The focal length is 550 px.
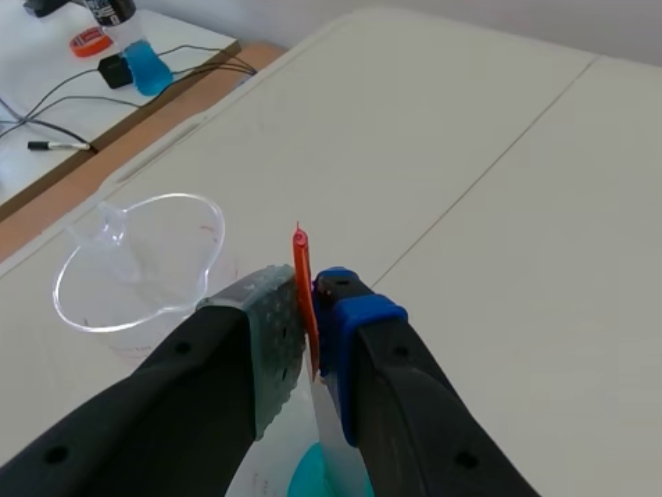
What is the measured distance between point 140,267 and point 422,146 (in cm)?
22.1

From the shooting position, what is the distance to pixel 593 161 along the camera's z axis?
1.192 feet

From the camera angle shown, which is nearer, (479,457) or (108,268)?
(479,457)

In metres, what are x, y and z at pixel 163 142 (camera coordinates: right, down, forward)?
(-0.158, -0.100, 0.527)

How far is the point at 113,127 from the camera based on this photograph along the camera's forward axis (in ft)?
3.192

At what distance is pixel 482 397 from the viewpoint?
27.6cm

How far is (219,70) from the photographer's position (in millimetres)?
1036

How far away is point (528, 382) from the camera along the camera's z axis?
10.82 inches

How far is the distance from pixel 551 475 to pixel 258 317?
20.1cm

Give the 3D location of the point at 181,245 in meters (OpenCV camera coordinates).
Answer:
(-0.090, -0.002, 0.332)

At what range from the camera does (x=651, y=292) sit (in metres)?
0.291

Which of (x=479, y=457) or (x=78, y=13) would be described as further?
(x=78, y=13)

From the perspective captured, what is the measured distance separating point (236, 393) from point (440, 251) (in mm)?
264

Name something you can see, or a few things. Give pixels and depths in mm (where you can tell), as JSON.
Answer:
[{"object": "orange handle", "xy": [303, 290], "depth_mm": 121}, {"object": "empty beaker", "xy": [136, 276]}, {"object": "plate", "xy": [332, 436]}]

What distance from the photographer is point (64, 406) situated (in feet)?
1.111

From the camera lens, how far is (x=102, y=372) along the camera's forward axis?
1.143ft

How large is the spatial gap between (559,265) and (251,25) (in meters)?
0.892

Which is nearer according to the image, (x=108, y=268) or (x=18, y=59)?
(x=108, y=268)
